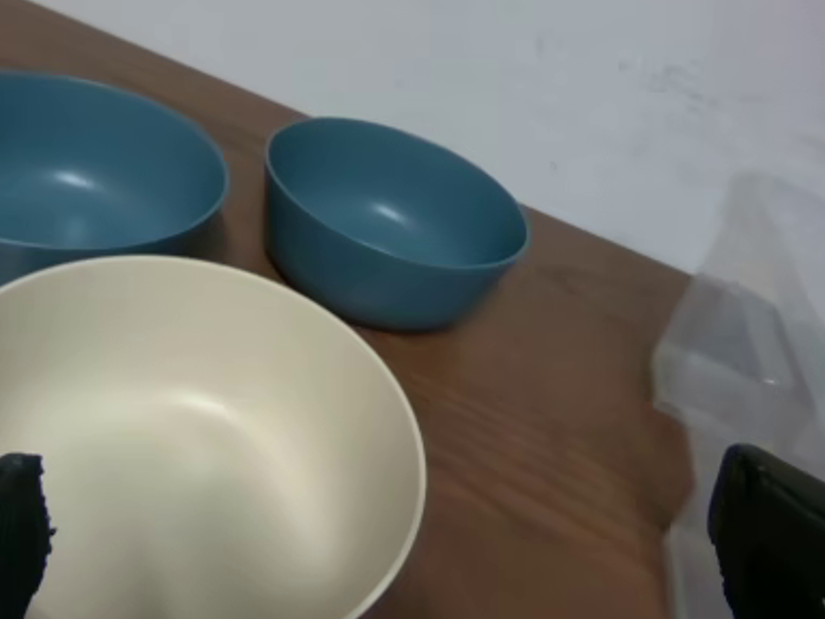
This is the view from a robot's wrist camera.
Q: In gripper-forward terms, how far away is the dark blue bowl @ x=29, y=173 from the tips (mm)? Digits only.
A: 306
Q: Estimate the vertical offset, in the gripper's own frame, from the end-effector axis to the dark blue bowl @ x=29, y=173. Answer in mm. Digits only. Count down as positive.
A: 70
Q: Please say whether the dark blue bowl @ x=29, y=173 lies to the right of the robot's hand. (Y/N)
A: N
